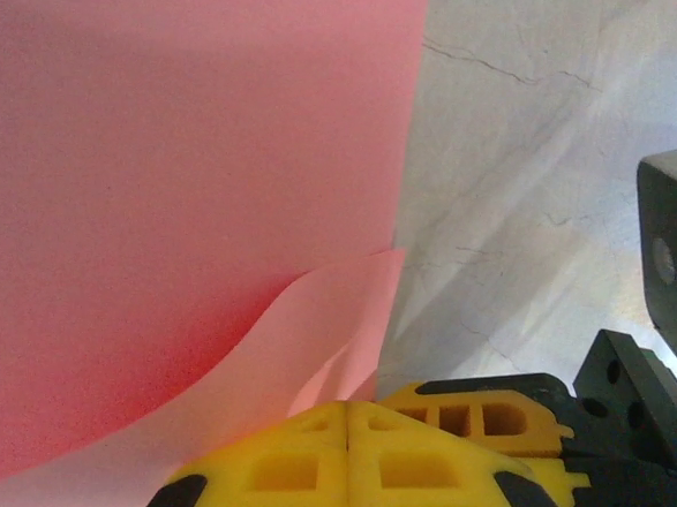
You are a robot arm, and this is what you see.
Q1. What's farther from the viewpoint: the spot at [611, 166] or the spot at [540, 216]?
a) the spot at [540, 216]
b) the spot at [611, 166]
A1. b

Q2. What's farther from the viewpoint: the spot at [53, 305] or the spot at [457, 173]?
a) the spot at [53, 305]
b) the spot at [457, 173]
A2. b

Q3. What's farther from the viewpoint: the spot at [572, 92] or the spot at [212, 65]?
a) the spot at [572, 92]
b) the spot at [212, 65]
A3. a

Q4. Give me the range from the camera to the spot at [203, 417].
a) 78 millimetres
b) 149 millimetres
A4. a

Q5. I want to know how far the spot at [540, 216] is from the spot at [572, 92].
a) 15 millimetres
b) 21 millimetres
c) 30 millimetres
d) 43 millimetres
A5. d

